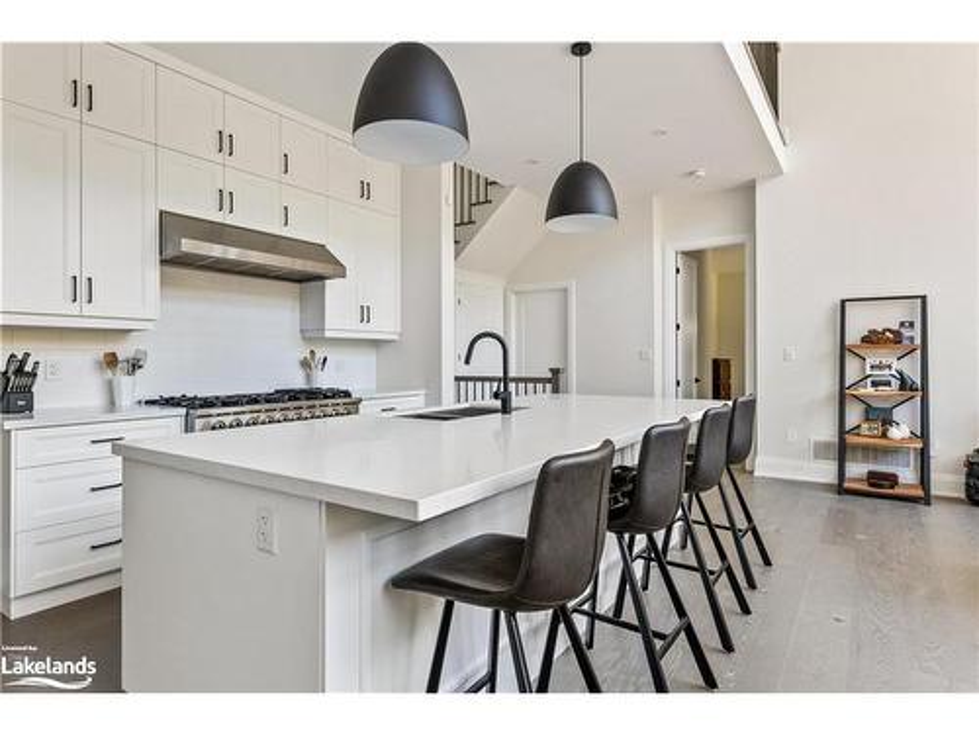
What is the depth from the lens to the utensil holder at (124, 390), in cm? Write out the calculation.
Edge pixels: (122, 374), (122, 409)
Actual size across the line of sight ≈ 20.0 cm
Apparent size = 409 - 374 = 35 px
Focal length ≈ 570 px
Depth = focal length × actual size / apparent size = 570 × 20.0 / 35 = 325.7 cm
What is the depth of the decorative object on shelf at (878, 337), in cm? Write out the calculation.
Edge pixels: (861, 337), (902, 337)
Actual size across the line of sight ≈ 33.3 cm
Apparent size = 902 - 861 = 41 px
Depth = focal length × actual size / apparent size = 570 × 33.3 / 41 = 463.0 cm
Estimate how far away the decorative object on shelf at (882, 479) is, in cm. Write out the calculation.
Edge pixels: (866, 478), (899, 481)
Actual size across the line of sight ≈ 26.8 cm
Apparent size = √((899 - 866)² + (481 - 478)²) = 33 px
Depth = focal length × actual size / apparent size = 570 × 26.8 / 33 = 462.9 cm
